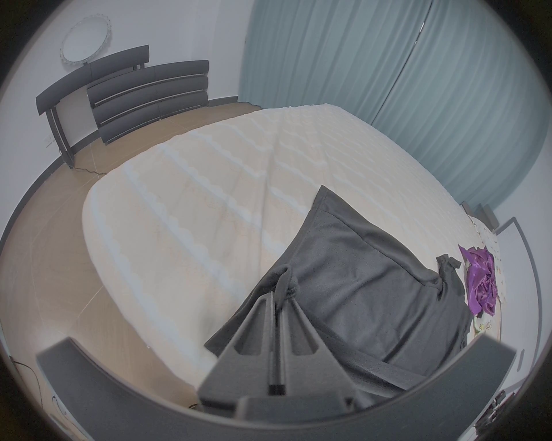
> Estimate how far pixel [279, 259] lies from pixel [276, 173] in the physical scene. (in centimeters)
roughly 15.6cm
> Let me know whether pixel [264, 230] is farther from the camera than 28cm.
no
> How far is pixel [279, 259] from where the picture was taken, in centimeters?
roughly 17.0cm
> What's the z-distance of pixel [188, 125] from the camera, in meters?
roughly 1.130m
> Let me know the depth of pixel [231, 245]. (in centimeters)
roughly 16.7cm
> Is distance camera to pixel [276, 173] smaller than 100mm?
no
